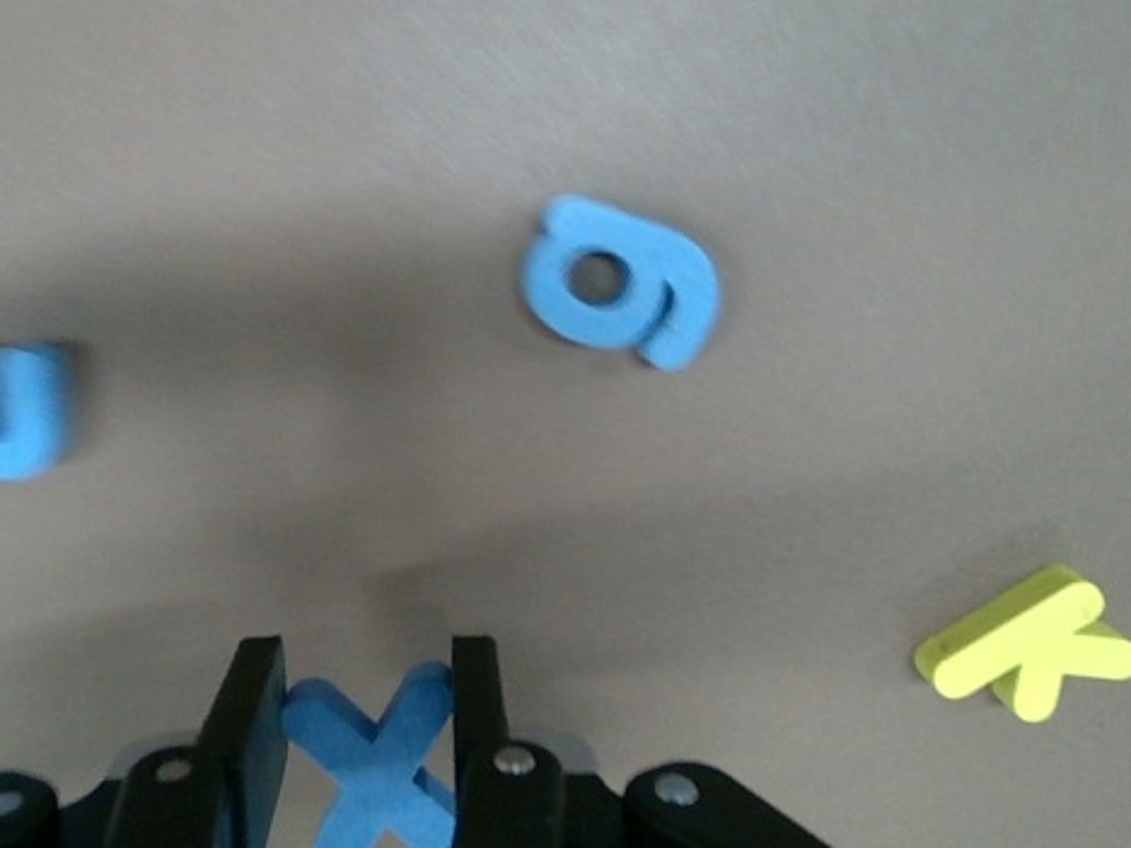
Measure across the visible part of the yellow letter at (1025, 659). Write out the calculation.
Real span ~ 2.9 cm
Opposite edges: (960, 699), (1102, 613)
Span in pixels = sqrt((1102 - 960)**2 + (699 - 613)**2) = 166 px
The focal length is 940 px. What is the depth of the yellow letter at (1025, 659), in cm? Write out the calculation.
Depth = focal length * real span / span in pixels = 940 * 2.9 / 166 = 16.4 cm
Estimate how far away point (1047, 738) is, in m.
0.18
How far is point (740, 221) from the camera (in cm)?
16.2
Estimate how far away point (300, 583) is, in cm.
17.5
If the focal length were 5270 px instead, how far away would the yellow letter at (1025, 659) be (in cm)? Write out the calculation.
Depth = focal length * real span / span in pixels = 5270 * 2.9 / 166 = 92.1 cm
